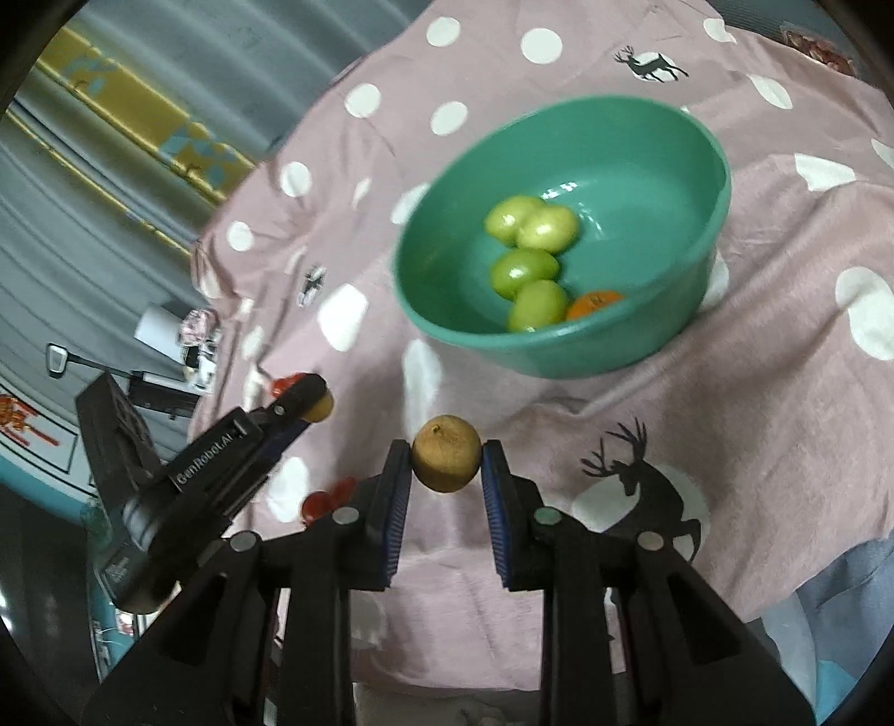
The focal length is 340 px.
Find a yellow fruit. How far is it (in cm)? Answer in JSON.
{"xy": [445, 457], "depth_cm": 11.2}
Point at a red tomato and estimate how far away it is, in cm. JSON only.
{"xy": [314, 500], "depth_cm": 24.3}
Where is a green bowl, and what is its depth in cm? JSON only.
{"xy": [643, 175], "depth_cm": 18.8}
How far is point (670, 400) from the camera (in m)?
0.141
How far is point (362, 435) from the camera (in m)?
0.273
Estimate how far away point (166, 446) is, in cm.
165.7
